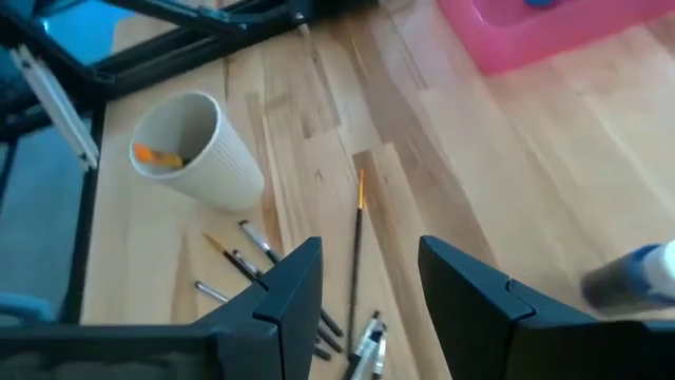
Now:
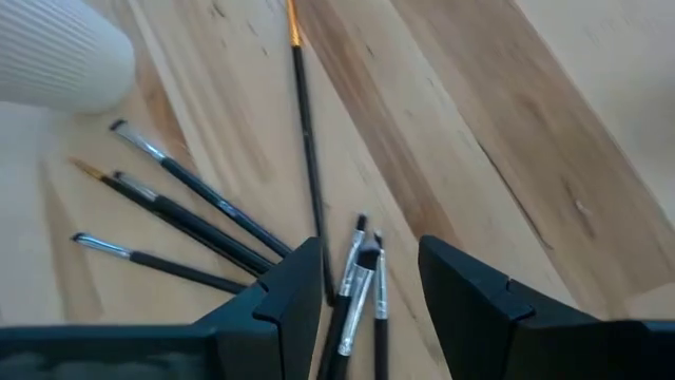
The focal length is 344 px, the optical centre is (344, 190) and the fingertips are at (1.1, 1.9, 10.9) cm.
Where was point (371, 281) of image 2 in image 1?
[375, 349]
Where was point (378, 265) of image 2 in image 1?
[380, 341]
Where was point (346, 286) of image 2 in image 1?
[359, 350]
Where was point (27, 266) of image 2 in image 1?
[153, 295]
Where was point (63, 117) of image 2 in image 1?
[206, 209]
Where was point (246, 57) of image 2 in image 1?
[329, 205]
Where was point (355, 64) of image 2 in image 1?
[389, 226]
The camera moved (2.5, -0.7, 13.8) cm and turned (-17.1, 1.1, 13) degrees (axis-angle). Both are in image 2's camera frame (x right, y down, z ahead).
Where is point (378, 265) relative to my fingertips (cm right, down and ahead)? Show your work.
In image 1: (380, 341)
Lens distortion: small
Without the rotation = (380, 341) rotated by (17.1, -1.1, -13) degrees = (390, 220)
Disparity in y = 220 - 265 = -45 px
Pixels from centre = 220 - 190 = 30 px
Depth = (focal length * move down - pixels from centre * move ahead) / disparity = (344 * (-0.7) - 30 * 13.8) / (-45) = (-240.8 - 414) / (-45) = -654.8 / (-45) = 14.6 cm
Right of the camera = (x - centre x) * depth / focal length = (378 - 344) * 14.6 / 344 = 1.4 cm
Down from the camera = (y - centre y) * depth / focal length = (265 - 190) * 14.6 / 344 = 3.2 cm
Offset = (right, down, depth) - fingertips = (1.4, 3.2, 14.6) - (1.1, 1.9, 10.9) = (0.3, 1.3, 3.7) cm
Is that point where the fingertips would close? no
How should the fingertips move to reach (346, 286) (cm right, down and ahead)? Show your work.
In image 1: (359, 350)
Lens distortion: small
Without the rotation = (359, 350) rotated by (17.1, -1.1, -13) degrees = (373, 232)
Disparity in y = 232 - 286 = -54 px
Pixels from centre = 232 - 190 = 42 px
Depth = (focal length * move down - pixels from centre * move ahead) / disparity = (344 * (-0.7) - 42 * 13.8) / (-54) = (-240.8 - 579.6) / (-54) = -820.4 / (-54) = 15.2 cm
Right of the camera = (x - centre x) * depth / focal length = (346 - 344) * 15.2 / 344 = 0.1 cm
Down from the camera = (y - centre y) * depth / focal length = (286 - 190) * 15.2 / 344 = 4.2 cm
Offset = (right, down, depth) - fingertips = (0.1, 4.2, 15.2) - (1.1, 1.9, 10.9) = (-1.0, 2.3, 4.3) cm
Is that point where the fingertips would close? no
